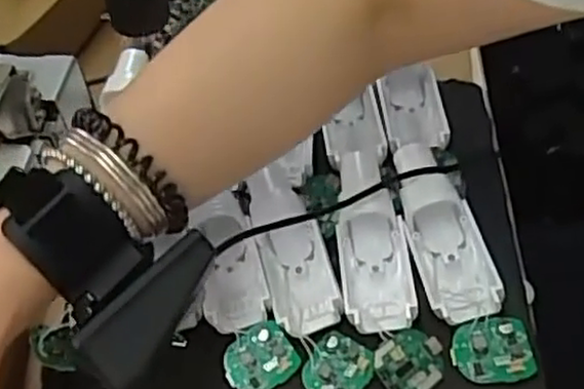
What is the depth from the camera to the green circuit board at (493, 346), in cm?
33.9
